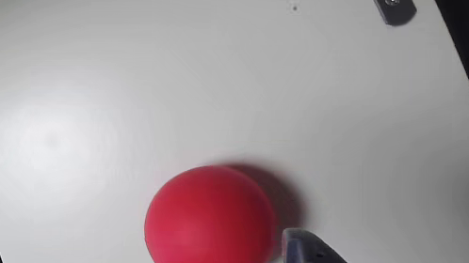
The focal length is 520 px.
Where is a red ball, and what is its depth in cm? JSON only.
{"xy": [209, 229], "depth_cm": 20.8}
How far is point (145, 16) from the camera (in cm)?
26.1
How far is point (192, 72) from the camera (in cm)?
26.3
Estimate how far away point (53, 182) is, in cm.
26.1
